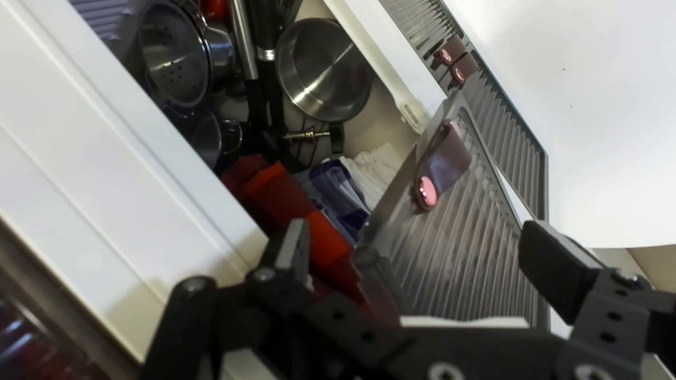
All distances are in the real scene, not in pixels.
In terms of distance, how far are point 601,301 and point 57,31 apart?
0.18 metres

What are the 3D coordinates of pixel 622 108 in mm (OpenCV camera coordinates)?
(390, -112, 531)

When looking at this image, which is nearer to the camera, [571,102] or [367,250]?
[367,250]

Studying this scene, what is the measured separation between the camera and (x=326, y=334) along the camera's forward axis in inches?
3.39

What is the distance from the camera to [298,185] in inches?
12.32

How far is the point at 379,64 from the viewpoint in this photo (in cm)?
30.9

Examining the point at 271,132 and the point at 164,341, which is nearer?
the point at 164,341

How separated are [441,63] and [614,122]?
1.023 feet

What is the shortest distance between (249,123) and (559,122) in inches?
17.91

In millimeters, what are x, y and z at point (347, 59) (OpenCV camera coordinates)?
(9, -118, 349)

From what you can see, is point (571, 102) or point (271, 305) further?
point (571, 102)

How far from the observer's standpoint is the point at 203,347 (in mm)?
87

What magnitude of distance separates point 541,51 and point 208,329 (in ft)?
1.94

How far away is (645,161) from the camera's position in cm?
55.1

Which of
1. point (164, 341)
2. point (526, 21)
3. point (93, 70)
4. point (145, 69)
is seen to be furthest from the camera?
point (526, 21)

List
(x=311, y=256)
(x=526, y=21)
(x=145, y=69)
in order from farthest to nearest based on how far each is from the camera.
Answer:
(x=526, y=21) → (x=145, y=69) → (x=311, y=256)

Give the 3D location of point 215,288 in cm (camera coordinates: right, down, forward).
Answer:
(-3.4, 2.7, 10.8)

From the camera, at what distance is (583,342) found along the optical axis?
0.08 metres

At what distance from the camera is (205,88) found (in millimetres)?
362

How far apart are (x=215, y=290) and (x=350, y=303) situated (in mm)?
39

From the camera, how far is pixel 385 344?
0.08 meters

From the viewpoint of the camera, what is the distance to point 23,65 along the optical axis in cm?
11.7

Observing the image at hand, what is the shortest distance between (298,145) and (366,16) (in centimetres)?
14.2
